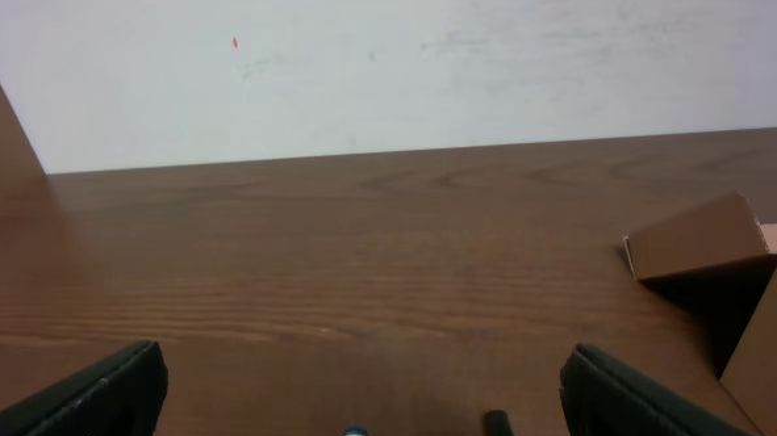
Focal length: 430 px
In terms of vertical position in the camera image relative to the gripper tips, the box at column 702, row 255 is further up.
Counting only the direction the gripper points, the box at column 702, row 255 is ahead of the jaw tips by 15.7 centimeters.
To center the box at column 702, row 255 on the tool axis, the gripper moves 21.5 centimeters to the right and 6.7 centimeters down.
